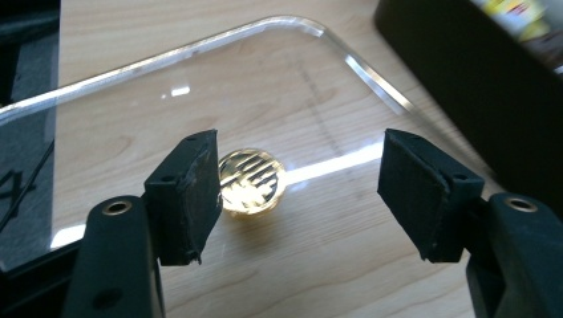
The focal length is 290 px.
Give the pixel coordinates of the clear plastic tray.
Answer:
(199, 51)

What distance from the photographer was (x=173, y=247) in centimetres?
7.6

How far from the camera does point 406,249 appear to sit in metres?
0.14

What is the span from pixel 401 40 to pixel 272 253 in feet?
0.59

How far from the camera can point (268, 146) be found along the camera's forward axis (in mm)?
173

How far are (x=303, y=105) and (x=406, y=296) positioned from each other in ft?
0.41

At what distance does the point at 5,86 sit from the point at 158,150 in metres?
1.28

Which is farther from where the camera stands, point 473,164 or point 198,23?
point 198,23

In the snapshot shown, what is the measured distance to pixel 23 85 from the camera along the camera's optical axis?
1032 mm

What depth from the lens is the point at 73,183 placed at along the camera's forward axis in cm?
15.3

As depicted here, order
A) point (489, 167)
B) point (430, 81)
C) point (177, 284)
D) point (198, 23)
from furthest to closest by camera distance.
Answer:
1. point (198, 23)
2. point (430, 81)
3. point (489, 167)
4. point (177, 284)

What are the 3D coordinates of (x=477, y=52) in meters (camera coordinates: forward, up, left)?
(0.161, 0.061, -0.111)

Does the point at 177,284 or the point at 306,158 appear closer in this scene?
the point at 177,284

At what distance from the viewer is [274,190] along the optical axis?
0.13 meters

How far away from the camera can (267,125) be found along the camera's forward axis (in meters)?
0.18

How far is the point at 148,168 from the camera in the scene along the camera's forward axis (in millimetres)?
160

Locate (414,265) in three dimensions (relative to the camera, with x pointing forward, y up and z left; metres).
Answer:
(0.141, -0.052, -0.066)

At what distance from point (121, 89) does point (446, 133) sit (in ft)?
0.71
